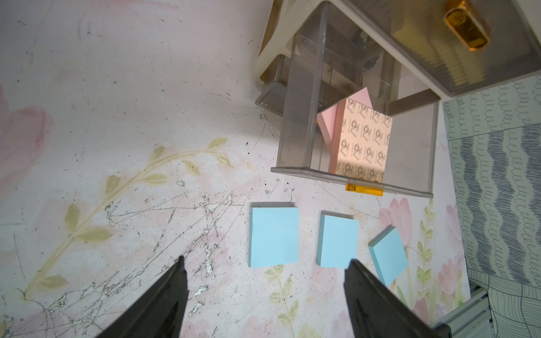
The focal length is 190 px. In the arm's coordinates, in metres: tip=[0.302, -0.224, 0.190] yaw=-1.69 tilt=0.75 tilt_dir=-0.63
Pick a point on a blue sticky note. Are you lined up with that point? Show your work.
Blue sticky note: at (273, 222)
Going straight down, the gripper lands at: (213, 226)
Gap right in the image ≈ 0.083 m
Gap up in the image ≈ 0.002 m
Image right, in the arm's axes = (cos(yaw), sin(yaw)) = (cos(-1.69), sin(-1.69)) = (-0.119, -0.993)
Image up, in the arm's axes = (-sin(yaw), cos(yaw)) = (0.993, -0.119)
Move = gap right × image right + gap up × image up = 0.083 × (-0.119, -0.993) + 0.002 × (0.993, -0.119) = (-0.008, -0.083) m
Target = tip + move = (0.302, -0.224) + (-0.008, -0.083) = (0.294, -0.307) m
Distance to move = √((-0.008)² + (-0.083)²) = 0.083 m
Lined up (within 0.02 m)? 0.083 ≥ 0.02, so no
